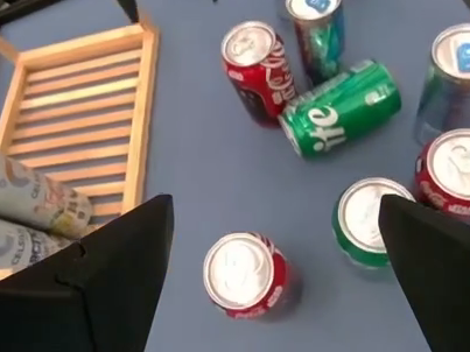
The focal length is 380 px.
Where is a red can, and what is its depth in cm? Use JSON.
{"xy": [246, 274], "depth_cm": 27.9}
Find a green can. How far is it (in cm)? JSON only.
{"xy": [367, 218], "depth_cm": 27.4}
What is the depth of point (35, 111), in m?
0.585
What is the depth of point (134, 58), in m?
0.573
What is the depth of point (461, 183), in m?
0.266
